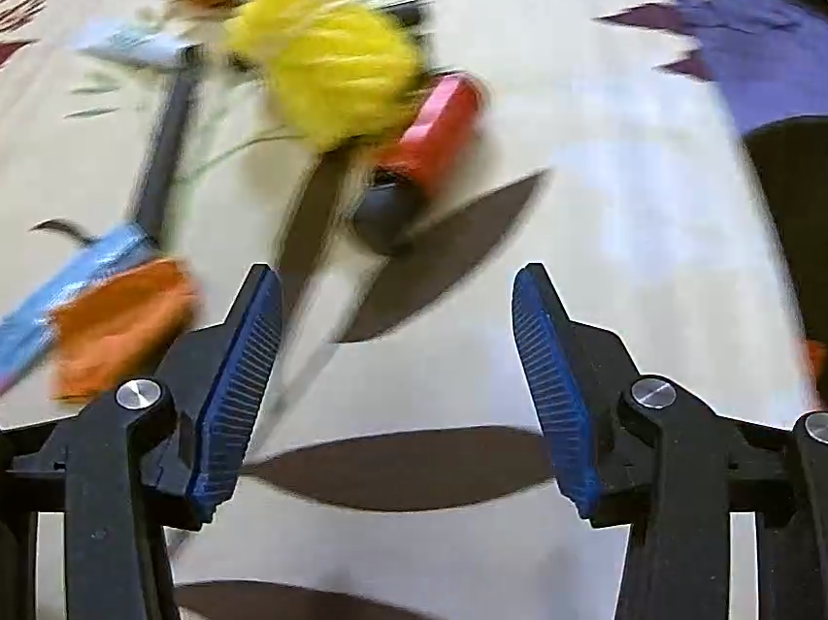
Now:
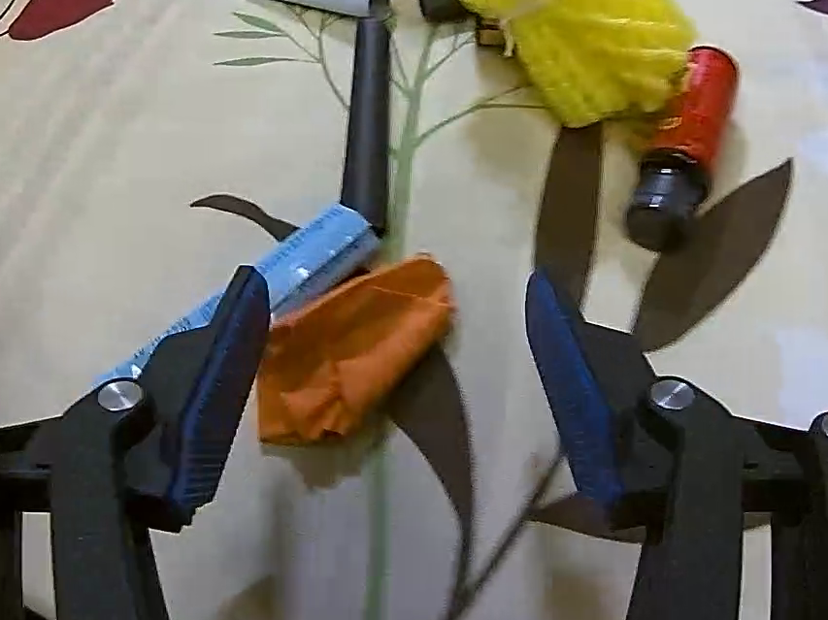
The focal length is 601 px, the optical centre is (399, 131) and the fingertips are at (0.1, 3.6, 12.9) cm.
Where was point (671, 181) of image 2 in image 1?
[385, 196]
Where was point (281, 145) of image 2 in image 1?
[104, 180]
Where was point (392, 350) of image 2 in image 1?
[142, 329]
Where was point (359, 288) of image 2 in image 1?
[118, 282]
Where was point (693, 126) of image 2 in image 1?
[414, 146]
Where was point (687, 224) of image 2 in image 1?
[410, 233]
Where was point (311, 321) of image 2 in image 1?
[81, 308]
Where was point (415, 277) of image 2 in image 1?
[163, 275]
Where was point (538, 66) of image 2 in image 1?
[288, 103]
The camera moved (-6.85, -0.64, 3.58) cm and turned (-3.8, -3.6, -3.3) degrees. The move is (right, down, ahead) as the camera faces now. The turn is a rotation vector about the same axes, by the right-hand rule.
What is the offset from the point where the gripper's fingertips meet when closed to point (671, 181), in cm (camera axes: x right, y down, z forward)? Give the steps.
In image 1: (385, 196)
Lens distortion: too large to triangulate
Estimated depth ≈ 15.2 cm
Right of the camera ≈ 7.4 cm
Down from the camera ≈ 1.4 cm
Offset = (right, down, depth) - fingertips = (7.4, 1.4, 15.2) - (0.1, 3.6, 12.9) = (7.3, -2.2, 2.3) cm
Is that point where the fingertips would close? no
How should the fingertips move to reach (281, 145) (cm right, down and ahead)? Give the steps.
In image 1: (104, 180)
Lens distortion: too large to triangulate
Estimated depth ≈ 19.5 cm
Right of the camera = (x - centre x) · depth / focal length = (281 - 399) · 19.5 / 601 = -3.8 cm
Down from the camera = (y - centre y) · depth / focal length = (145 - 131) · 19.5 / 601 = 0.5 cm
Offset = (right, down, depth) - fingertips = (-3.8, 0.5, 19.5) - (0.1, 3.6, 12.9) = (-3.9, -3.1, 6.6) cm
Is that point where the fingertips would close? no
